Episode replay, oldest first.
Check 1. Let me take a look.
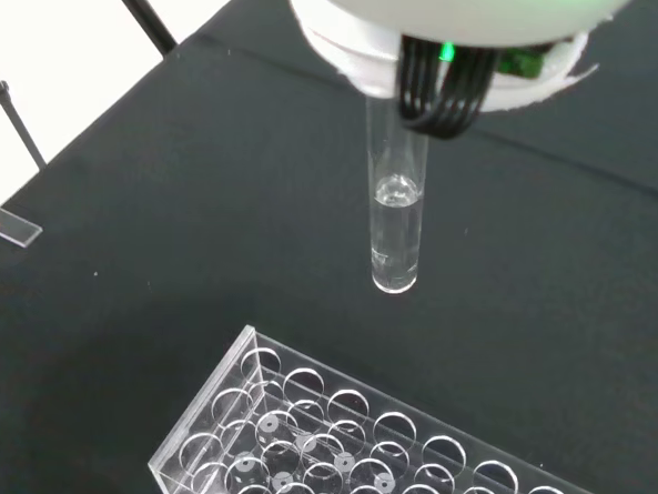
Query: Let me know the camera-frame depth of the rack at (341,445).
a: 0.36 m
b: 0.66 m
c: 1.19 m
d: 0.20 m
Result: a
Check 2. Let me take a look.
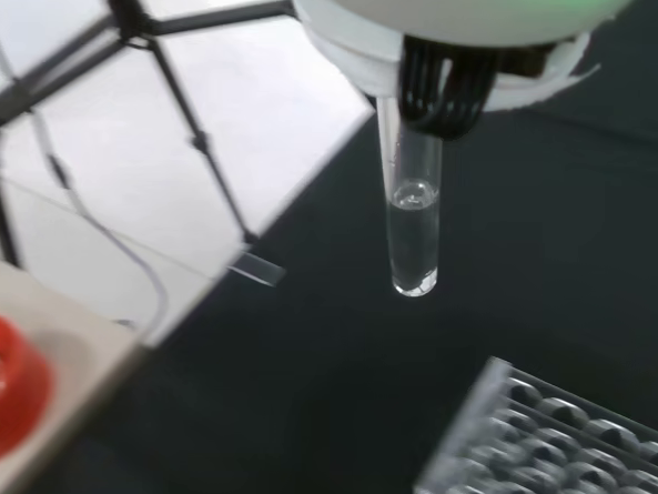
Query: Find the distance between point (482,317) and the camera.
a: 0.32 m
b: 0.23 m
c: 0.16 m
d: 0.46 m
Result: d
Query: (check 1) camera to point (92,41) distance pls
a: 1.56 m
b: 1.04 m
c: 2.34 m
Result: b
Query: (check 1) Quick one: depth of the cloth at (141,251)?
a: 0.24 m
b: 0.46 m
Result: b
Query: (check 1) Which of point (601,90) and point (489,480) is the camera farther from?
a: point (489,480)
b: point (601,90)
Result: b
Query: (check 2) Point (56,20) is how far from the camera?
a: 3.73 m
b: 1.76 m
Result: b
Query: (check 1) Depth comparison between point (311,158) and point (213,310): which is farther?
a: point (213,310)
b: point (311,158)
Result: b
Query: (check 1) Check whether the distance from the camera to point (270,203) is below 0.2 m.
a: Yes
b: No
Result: b
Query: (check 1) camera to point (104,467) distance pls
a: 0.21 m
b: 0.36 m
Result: b
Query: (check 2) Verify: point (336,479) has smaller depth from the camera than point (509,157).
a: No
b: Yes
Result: b
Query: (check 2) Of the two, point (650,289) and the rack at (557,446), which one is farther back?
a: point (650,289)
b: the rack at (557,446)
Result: a
